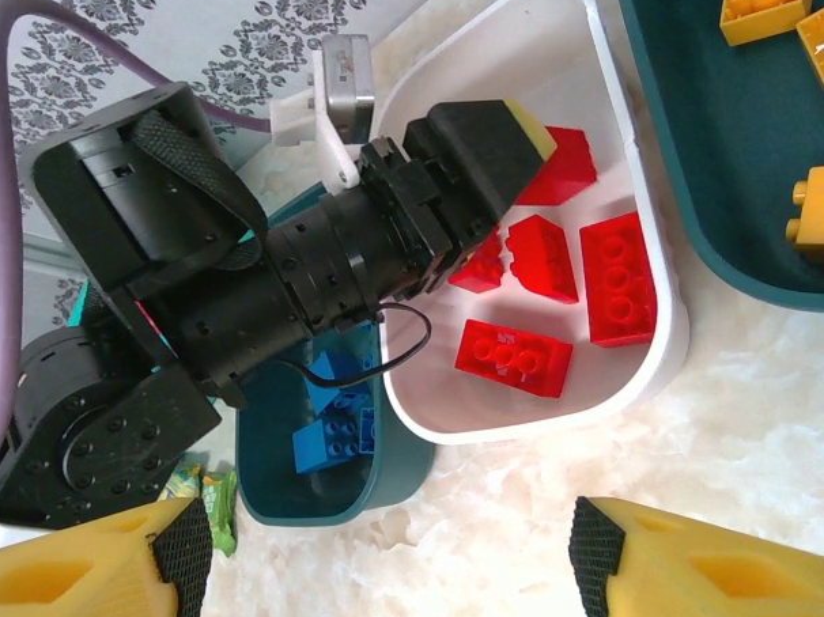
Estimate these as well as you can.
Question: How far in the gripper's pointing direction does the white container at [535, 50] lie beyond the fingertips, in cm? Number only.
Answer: 30.2

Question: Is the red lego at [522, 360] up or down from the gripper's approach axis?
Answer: down

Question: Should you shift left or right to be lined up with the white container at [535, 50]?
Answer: right

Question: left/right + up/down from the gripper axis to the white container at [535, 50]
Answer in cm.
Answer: right 9.1 / up 8.1

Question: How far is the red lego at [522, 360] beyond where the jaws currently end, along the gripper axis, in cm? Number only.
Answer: 19.3

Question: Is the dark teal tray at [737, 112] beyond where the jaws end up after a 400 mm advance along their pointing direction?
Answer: no

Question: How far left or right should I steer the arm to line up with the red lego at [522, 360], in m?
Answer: right 0.075

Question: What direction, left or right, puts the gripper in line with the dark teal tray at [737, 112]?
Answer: right

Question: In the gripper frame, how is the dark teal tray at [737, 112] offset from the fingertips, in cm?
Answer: right 17.3 / up 5.2 / forward 21.2

